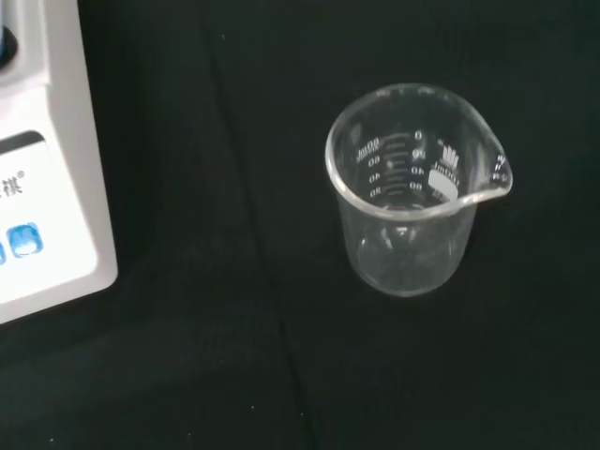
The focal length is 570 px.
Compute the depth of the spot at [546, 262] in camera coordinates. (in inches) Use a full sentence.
Looking through the camera, the spot at [546, 262] is about 9.5 inches away.
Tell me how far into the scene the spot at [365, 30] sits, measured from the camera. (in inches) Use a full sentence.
The distance from the camera to the spot at [365, 30] comes out to 12.5 inches.
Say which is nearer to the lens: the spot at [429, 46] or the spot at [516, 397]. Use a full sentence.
Between the spot at [429, 46] and the spot at [516, 397], the one more in the foreground is the spot at [516, 397].
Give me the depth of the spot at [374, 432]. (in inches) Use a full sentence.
Seen from the camera, the spot at [374, 432] lies at a depth of 8.6 inches.
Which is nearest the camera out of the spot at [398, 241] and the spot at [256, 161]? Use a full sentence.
The nearer to the camera, of the spot at [398, 241] and the spot at [256, 161], is the spot at [398, 241].
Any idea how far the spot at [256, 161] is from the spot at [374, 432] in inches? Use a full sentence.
Taking depth into account, the spot at [256, 161] and the spot at [374, 432] are 5.4 inches apart.
